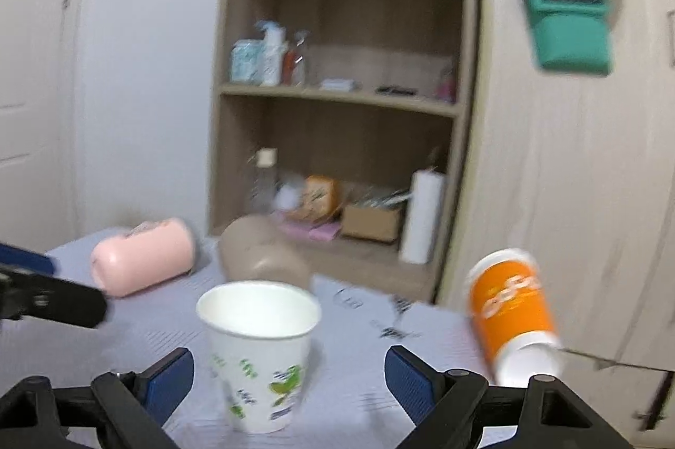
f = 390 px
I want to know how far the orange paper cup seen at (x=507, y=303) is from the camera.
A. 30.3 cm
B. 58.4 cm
A
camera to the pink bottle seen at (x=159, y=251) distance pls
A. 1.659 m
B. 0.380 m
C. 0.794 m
B
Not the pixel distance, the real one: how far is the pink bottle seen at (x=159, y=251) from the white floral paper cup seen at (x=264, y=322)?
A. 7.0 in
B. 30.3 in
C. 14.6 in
A
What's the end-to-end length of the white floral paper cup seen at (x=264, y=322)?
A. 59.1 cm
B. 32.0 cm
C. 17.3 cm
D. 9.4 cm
D
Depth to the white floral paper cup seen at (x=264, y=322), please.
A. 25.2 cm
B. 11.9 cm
A
